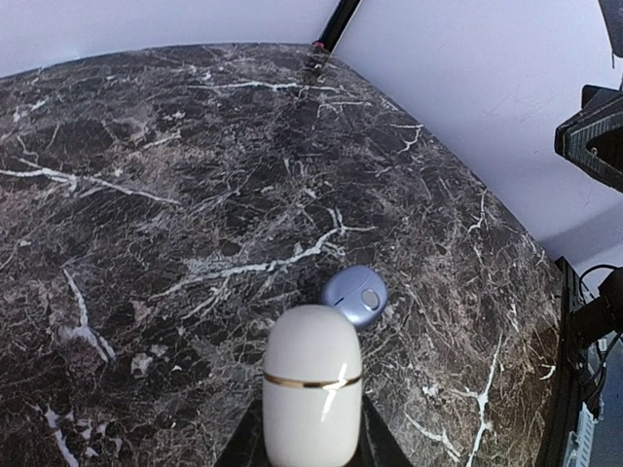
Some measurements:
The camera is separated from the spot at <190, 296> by 216mm.
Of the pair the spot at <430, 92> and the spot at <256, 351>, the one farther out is the spot at <430, 92>.
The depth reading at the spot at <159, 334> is 191mm.
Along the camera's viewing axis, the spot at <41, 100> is 255mm out.
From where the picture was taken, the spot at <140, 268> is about 212mm away.
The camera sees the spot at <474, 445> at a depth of 225mm.
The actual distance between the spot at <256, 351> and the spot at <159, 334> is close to 65mm.
